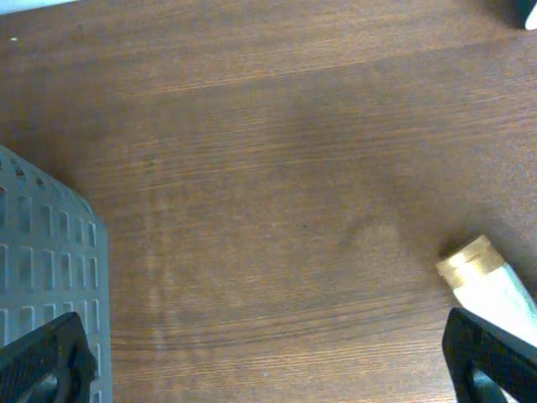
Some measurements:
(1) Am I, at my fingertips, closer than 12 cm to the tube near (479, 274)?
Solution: No.
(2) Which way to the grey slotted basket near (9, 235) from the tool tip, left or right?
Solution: Left.
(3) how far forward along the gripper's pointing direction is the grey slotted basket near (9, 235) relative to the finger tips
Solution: 11.5 cm.
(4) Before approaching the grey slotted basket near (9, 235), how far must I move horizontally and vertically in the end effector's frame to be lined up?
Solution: Left: 15.5 cm; down: 4.1 cm.
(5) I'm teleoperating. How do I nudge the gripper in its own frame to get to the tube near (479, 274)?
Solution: Right: 17.4 cm; down: 11.1 cm; forward: 17.0 cm.
